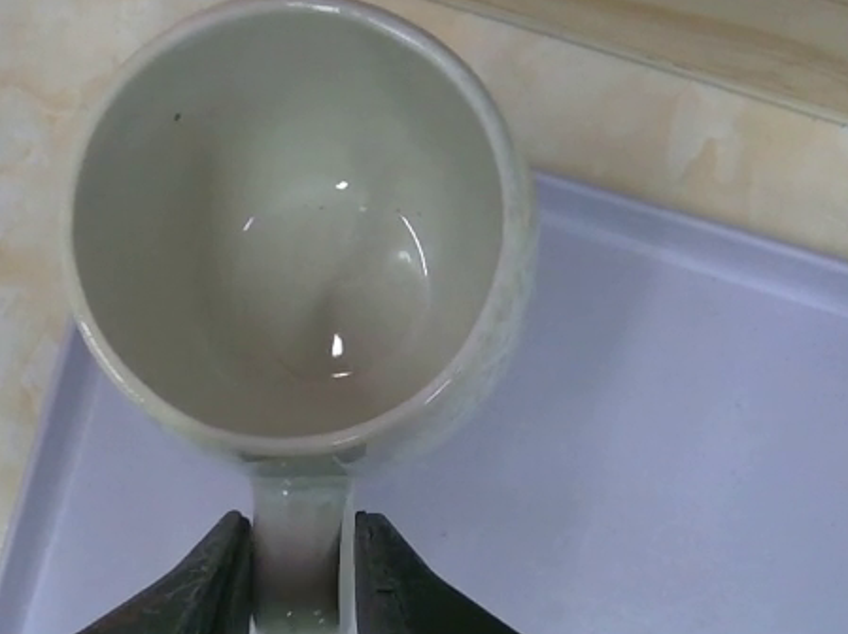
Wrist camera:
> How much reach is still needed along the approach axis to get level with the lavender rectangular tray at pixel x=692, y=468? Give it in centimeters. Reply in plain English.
The gripper's remaining advance to be level with the lavender rectangular tray at pixel x=692, y=468 is 3.9 cm.
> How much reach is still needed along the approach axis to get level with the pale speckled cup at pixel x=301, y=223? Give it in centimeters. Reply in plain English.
The gripper's remaining advance to be level with the pale speckled cup at pixel x=301, y=223 is 5.3 cm.
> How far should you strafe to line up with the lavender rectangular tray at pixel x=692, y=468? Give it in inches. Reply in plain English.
The lateral offset of the lavender rectangular tray at pixel x=692, y=468 from the gripper fingertips is 4.1 in right.
